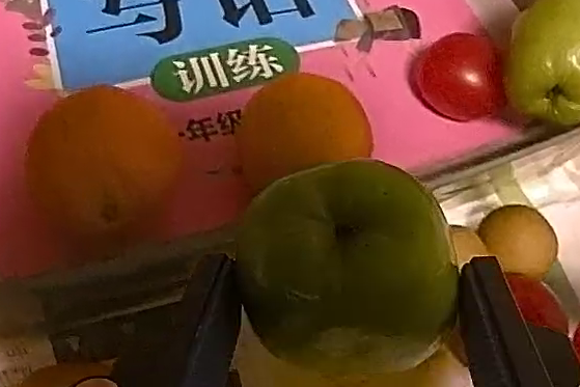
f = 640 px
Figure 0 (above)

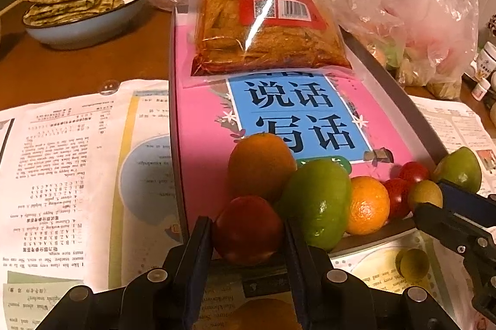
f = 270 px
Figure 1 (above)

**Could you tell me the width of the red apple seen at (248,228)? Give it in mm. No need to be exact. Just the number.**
30

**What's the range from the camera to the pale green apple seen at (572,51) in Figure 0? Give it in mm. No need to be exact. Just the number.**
181

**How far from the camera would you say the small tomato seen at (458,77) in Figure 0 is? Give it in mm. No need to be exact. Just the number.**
207

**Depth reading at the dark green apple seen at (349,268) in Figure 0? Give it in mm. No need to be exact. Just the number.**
101

